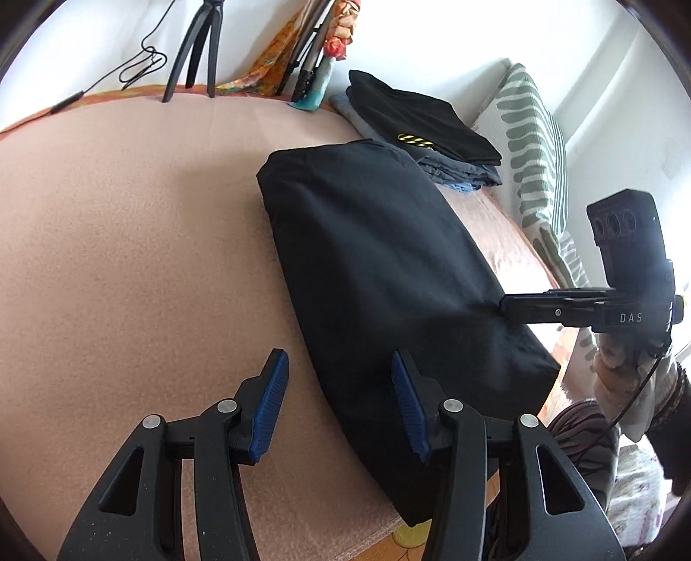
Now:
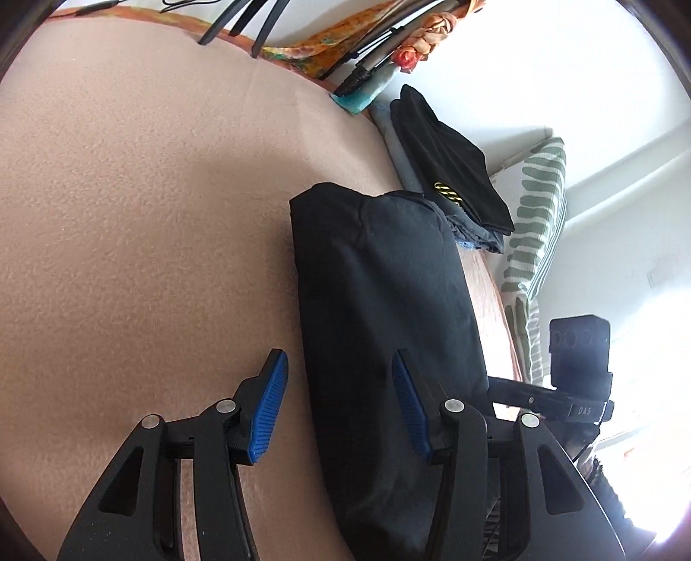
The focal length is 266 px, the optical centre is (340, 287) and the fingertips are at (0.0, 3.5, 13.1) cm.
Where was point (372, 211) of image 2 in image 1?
[314, 159]
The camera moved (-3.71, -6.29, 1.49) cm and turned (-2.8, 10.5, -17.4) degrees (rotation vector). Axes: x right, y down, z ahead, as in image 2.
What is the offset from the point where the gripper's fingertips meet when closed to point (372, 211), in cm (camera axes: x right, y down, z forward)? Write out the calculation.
Match in image 1: (314, 159)
Lens distortion: too large to triangulate
Depth ≈ 14.9 cm
Right of the camera ≈ 1.9 cm
Down from the camera ≈ -4.4 cm
From the fingertips = (right, down, depth) - fingertips = (1.9, -4.4, 14.9) - (0.0, 3.5, 13.1) = (1.9, -7.9, 1.8) cm
Would the fingertips close on that exact spot? no
